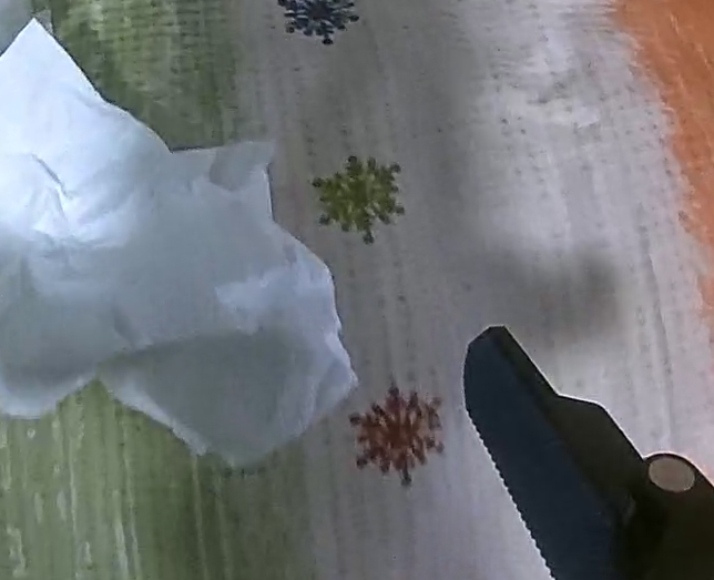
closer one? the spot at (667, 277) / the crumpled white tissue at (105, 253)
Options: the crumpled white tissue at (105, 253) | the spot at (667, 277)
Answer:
the crumpled white tissue at (105, 253)
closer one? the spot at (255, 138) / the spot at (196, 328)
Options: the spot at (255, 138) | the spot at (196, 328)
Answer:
the spot at (196, 328)
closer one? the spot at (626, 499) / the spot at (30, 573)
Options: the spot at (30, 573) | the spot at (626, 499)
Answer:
the spot at (626, 499)
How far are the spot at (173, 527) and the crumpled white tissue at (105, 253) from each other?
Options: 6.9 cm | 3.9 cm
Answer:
6.9 cm
